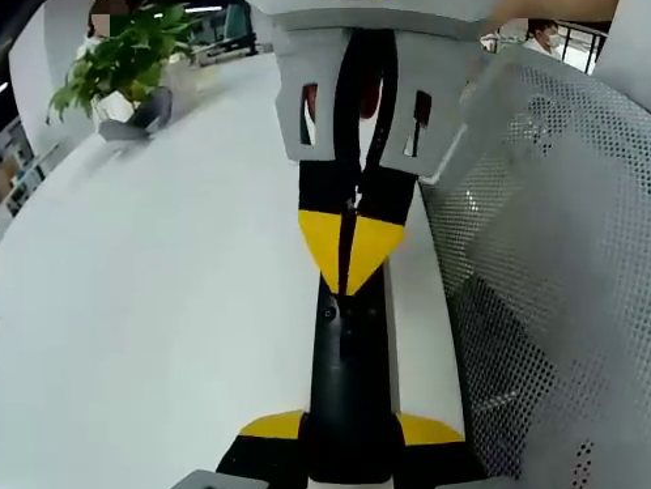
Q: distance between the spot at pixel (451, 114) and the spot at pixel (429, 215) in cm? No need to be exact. 16 cm
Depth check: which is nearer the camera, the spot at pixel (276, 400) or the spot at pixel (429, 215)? the spot at pixel (276, 400)
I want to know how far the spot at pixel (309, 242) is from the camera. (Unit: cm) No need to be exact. 13 cm
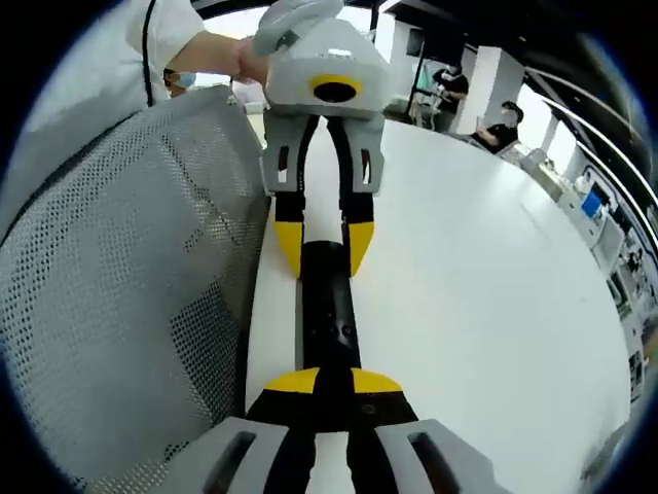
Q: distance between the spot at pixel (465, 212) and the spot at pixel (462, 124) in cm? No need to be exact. 419 cm
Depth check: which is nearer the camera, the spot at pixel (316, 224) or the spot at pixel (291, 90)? the spot at pixel (291, 90)
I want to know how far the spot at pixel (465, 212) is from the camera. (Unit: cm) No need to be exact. 29 cm
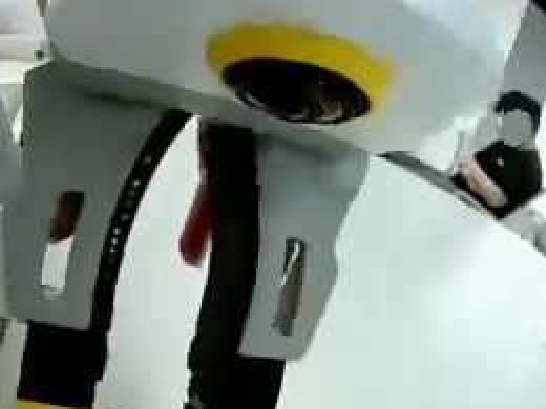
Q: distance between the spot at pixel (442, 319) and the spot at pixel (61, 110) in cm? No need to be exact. 36 cm
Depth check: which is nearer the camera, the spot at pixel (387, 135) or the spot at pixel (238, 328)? the spot at pixel (387, 135)
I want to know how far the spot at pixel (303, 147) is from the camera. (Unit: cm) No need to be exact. 12 cm
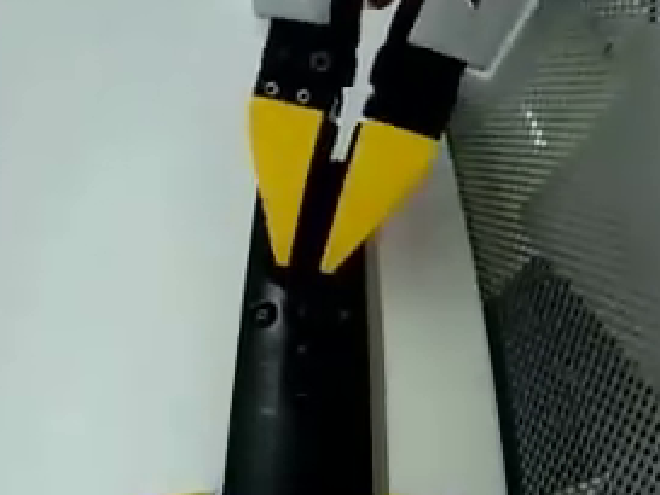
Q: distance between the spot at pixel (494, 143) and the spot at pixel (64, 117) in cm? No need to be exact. 22 cm
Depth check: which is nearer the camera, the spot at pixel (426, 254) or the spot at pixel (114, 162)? the spot at pixel (426, 254)
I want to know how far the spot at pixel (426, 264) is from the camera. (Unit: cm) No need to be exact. 18 cm
